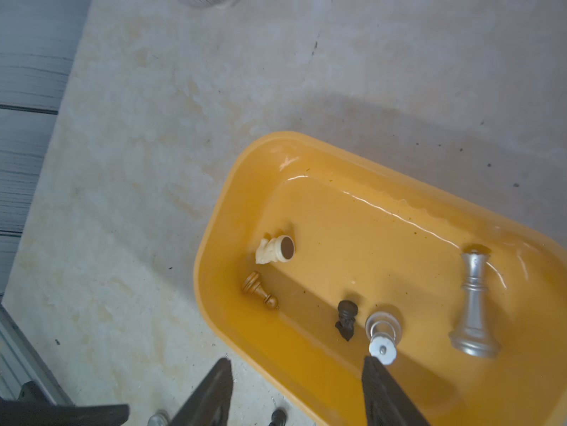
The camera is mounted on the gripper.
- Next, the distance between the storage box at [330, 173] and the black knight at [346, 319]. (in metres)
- approximately 0.125 m
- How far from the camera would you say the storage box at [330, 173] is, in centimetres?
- approximately 22.7 cm
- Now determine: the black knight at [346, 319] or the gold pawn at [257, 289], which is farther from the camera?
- the gold pawn
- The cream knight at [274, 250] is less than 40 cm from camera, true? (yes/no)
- yes
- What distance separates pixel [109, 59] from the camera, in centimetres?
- approximately 38.4 cm
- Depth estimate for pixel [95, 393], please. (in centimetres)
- approximately 35.5 cm
